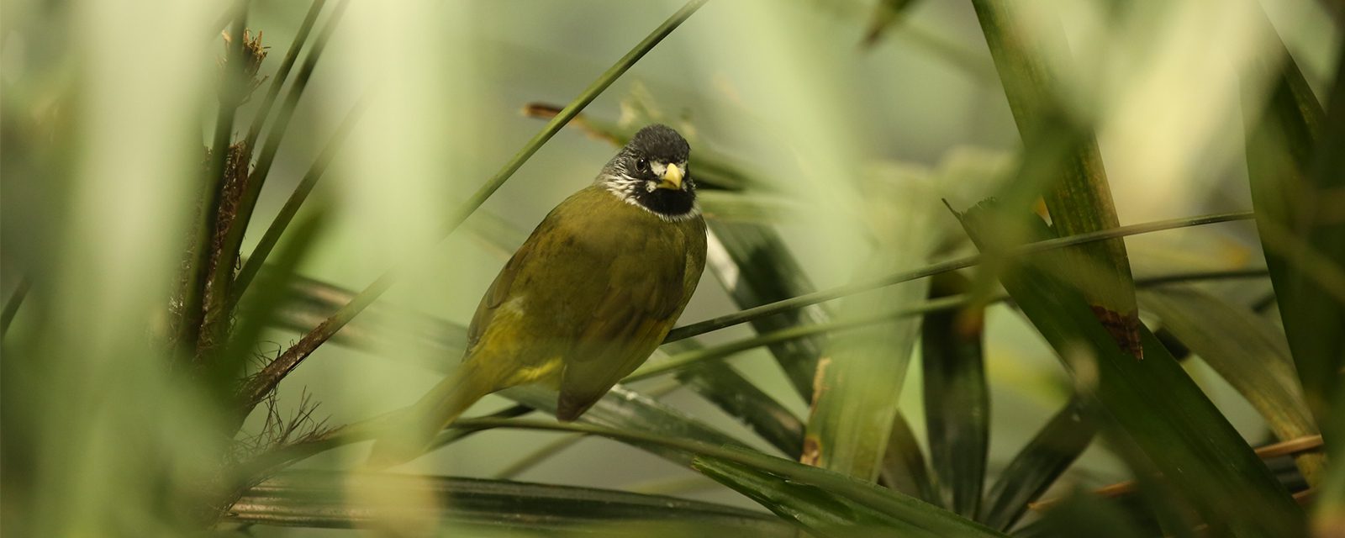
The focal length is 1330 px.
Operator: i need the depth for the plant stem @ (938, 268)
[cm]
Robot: 55.2 centimetres.
